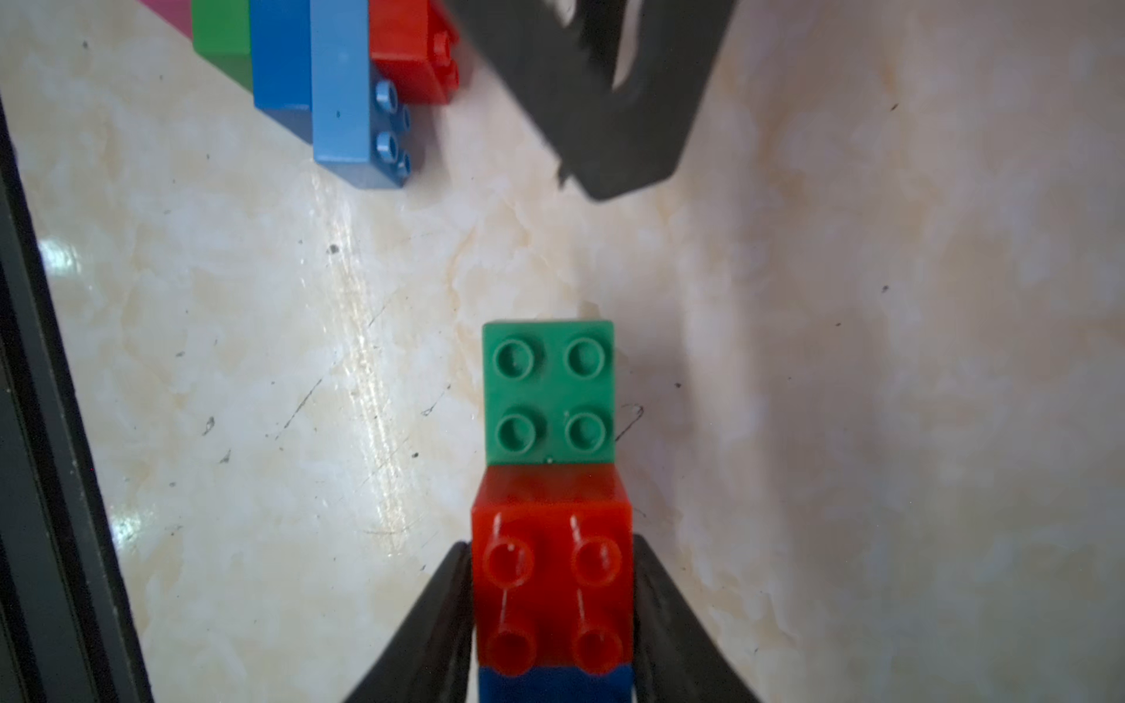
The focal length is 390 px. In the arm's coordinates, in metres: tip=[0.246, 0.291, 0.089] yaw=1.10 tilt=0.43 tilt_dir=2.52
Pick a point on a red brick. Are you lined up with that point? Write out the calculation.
Red brick: at (550, 583)
Spot straight below the gripper: (552, 565)
Error right in the picture ≈ -0.001 m
Error up in the picture ≈ 0.003 m
Picture right, in the arm's axes = (cos(yaw), sin(yaw)) = (cos(1.10), sin(1.10)) = (0.454, 0.891)
Picture up, in the arm's axes = (-sin(yaw), cos(yaw)) = (-0.891, 0.454)
Move = error right · picture right + error up · picture up = -0.001 · (0.454, 0.891) + 0.003 · (-0.891, 0.454) = (-0.003, 0.000) m
Target = tip + move = (0.246, 0.291) + (-0.003, 0.000) = (0.243, 0.291) m
Length of the move = √((-0.003)² + 0.000²) = 0.003 m
Lined up (within 0.02 m)? 0.003 < 0.02, so yes
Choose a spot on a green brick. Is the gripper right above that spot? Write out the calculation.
Green brick: at (547, 397)
Spot straight below the gripper: (552, 565)
Error right in the picture ≈ -0.001 m
Error up in the picture ≈ 0.037 m
Picture right, in the arm's axes = (cos(yaw), sin(yaw)) = (cos(1.10), sin(1.10)) = (0.454, 0.891)
Picture up, in the arm's axes = (-sin(yaw), cos(yaw)) = (-0.891, 0.454)
Move = error right · picture right + error up · picture up = -0.001 · (0.454, 0.891) + 0.037 · (-0.891, 0.454) = (-0.033, 0.016) m
Target = tip + move = (0.246, 0.291) + (-0.033, 0.016) = (0.213, 0.307) m
Length of the move = √((-0.033)² + 0.016²) = 0.037 m
Lined up (within 0.02 m)? 0.037 ≥ 0.02, so no
